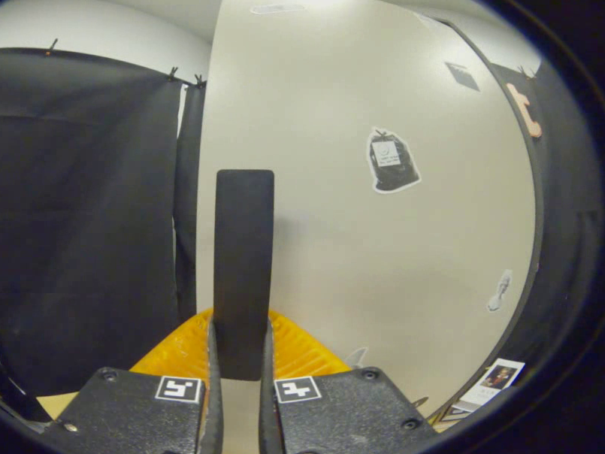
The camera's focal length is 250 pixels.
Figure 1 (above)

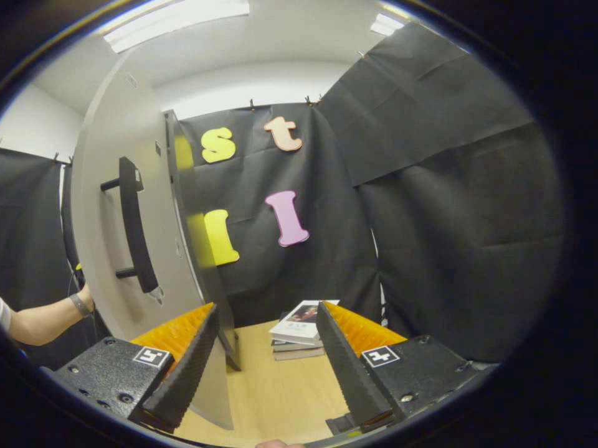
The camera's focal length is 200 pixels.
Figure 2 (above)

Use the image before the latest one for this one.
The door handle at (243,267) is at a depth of 0.12 m.
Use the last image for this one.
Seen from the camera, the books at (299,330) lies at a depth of 0.54 m.
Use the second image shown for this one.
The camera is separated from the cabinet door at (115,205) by 0.13 m.
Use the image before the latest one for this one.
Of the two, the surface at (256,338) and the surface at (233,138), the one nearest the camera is the surface at (256,338).
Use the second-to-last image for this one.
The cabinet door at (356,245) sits 0.17 m from the camera.
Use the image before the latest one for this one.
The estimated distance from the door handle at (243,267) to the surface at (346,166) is 0.11 m.
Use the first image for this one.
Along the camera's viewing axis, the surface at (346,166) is 0.17 m out.
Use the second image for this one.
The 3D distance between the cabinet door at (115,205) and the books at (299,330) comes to 0.60 m.
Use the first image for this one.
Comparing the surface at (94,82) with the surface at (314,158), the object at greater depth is the surface at (94,82).
